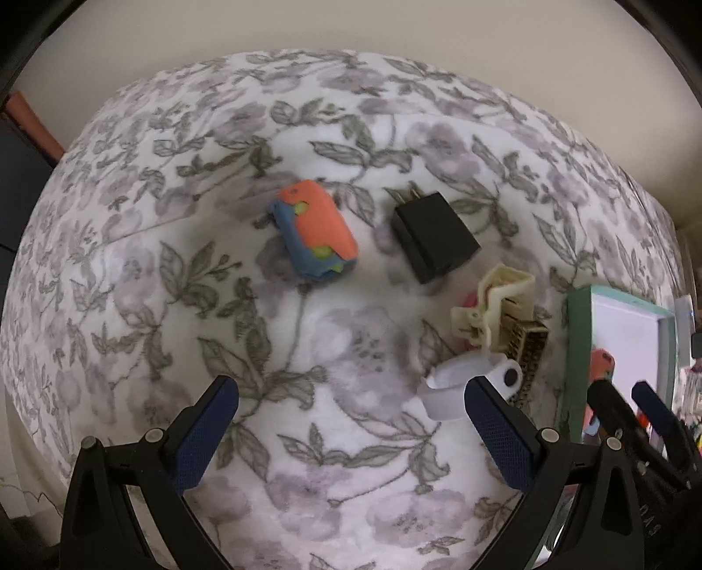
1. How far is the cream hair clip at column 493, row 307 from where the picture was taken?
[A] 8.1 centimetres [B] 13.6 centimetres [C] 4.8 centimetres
B
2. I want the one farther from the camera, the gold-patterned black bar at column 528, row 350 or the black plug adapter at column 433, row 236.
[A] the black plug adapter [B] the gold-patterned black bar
A
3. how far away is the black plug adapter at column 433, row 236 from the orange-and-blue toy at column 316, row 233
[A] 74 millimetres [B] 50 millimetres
A
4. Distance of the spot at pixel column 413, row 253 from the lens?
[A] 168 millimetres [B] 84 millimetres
A
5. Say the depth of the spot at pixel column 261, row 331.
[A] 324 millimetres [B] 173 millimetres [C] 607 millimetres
B
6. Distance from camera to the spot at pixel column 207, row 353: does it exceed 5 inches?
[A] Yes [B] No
A
